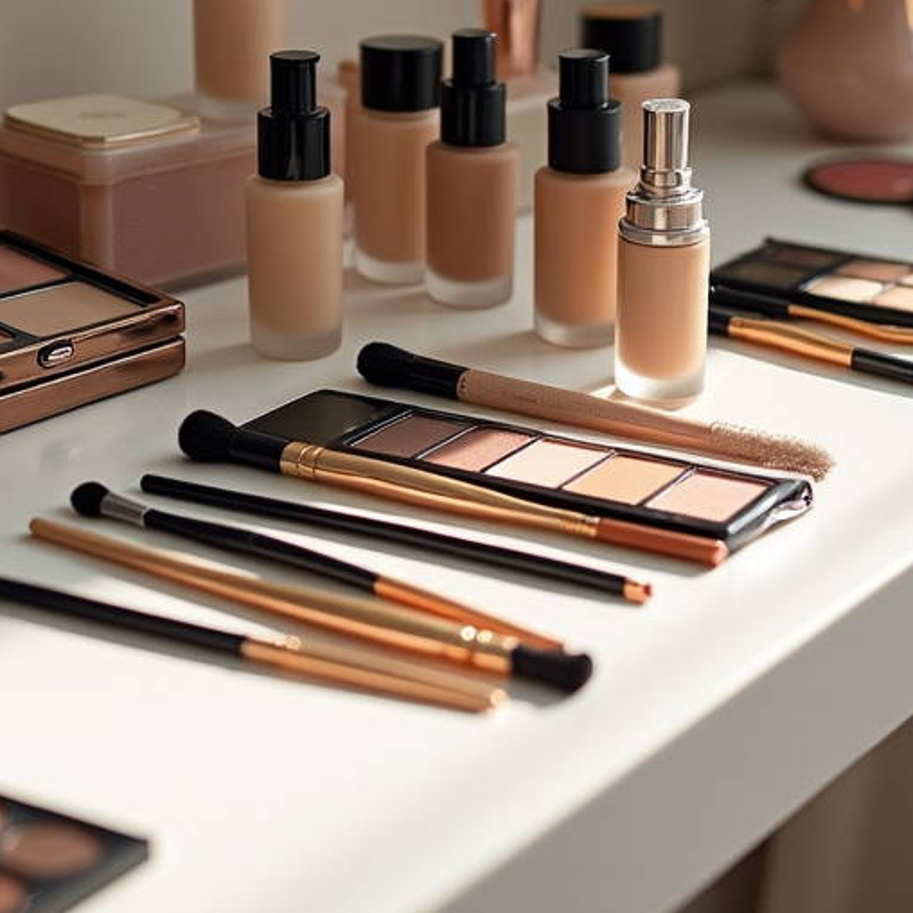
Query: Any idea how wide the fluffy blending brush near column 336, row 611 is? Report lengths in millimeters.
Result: 11
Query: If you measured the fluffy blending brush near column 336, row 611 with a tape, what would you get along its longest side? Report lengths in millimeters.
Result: 157
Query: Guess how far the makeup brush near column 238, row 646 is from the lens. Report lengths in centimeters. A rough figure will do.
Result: 78
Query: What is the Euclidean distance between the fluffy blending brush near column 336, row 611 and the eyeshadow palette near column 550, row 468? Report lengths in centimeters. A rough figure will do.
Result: 11
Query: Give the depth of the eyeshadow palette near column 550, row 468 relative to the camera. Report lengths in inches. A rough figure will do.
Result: 35
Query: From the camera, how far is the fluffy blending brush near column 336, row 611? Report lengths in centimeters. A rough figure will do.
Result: 80
